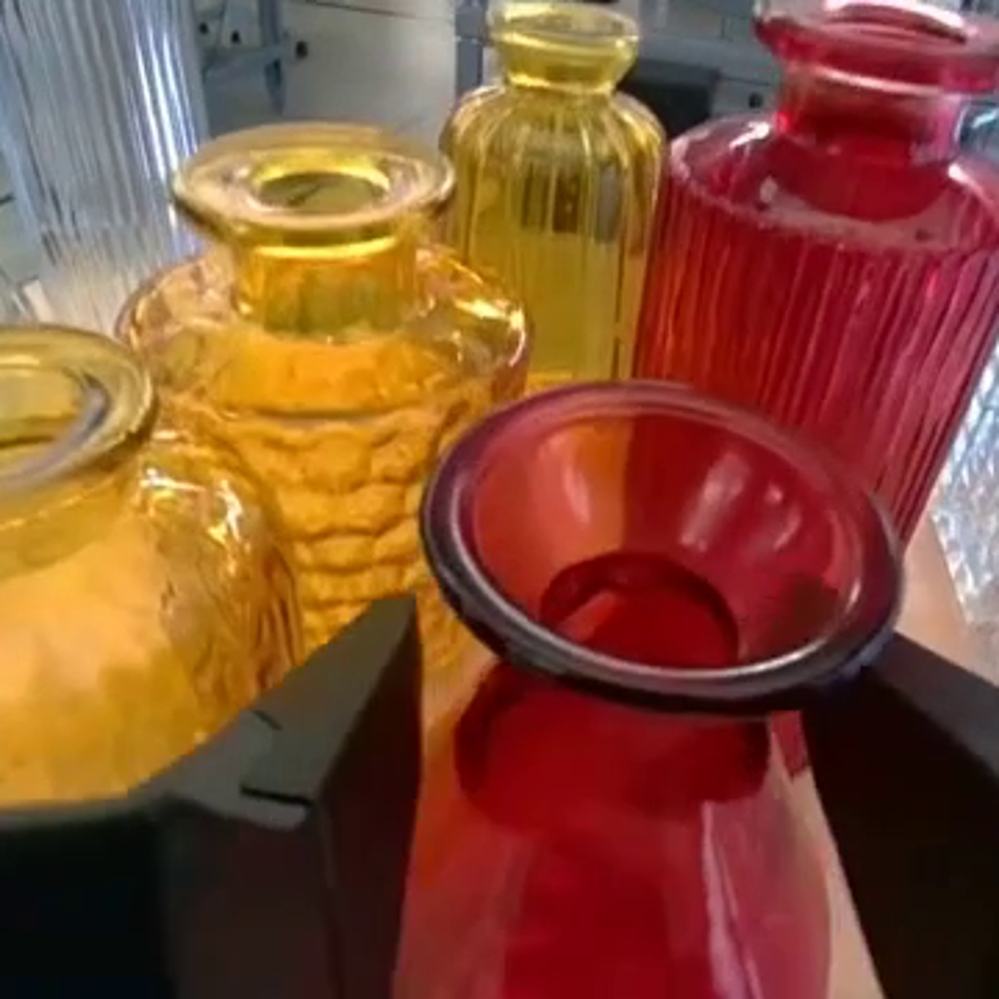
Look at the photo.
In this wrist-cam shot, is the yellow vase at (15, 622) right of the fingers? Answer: no
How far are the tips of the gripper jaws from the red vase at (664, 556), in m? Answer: 0.018m
